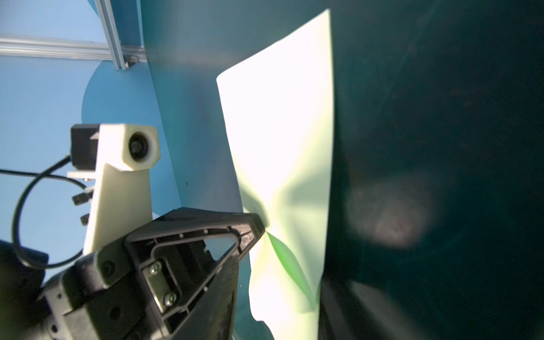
direct distance the spot at pixel (62, 277)–the paper at (282, 132): 137 millimetres
depth to the paper at (282, 132): 95 millimetres
viewer distance to the spot at pixel (374, 176): 62 millimetres
